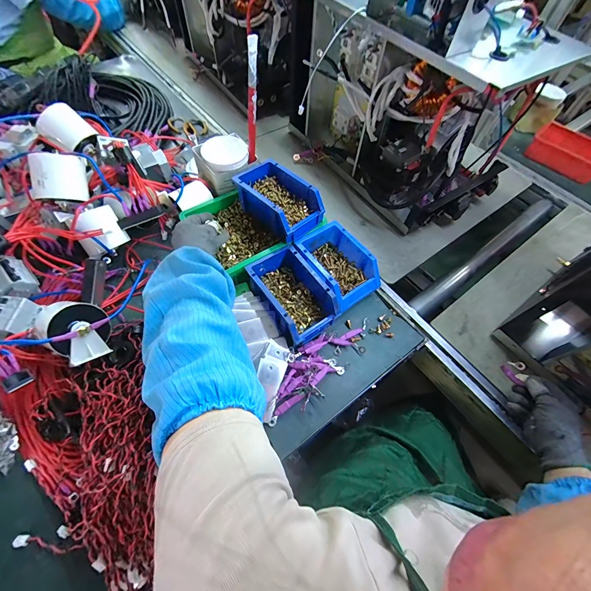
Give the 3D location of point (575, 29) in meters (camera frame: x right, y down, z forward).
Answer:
(0.764, -0.727, 0.792)

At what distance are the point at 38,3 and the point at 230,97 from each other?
0.714 metres

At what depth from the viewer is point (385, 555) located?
0.183 meters

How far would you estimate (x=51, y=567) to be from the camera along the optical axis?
0.352 metres

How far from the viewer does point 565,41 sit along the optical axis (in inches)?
19.68

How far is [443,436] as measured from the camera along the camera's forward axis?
56.2cm

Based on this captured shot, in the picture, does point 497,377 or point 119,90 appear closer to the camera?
point 497,377

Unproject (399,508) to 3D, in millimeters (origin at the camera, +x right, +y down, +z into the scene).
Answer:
(88, 181, 246)

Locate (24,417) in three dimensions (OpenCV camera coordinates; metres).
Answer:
(-0.389, 0.175, 0.417)

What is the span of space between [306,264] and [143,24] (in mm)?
1303

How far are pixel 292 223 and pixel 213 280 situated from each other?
226mm

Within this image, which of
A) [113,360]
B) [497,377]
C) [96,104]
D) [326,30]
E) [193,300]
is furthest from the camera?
[96,104]

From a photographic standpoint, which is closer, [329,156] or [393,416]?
[393,416]

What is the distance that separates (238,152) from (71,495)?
643 mm

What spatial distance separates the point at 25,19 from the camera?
973 millimetres

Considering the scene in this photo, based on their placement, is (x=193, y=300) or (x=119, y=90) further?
(x=119, y=90)

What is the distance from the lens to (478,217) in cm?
75.7

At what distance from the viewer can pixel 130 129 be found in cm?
76.7

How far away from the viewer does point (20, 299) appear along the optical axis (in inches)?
17.67

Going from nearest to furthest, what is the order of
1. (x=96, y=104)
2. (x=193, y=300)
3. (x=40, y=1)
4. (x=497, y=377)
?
(x=193, y=300) → (x=497, y=377) → (x=96, y=104) → (x=40, y=1)

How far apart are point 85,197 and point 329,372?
1.784ft

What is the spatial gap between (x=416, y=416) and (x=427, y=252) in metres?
0.358

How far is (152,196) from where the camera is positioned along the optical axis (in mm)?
571
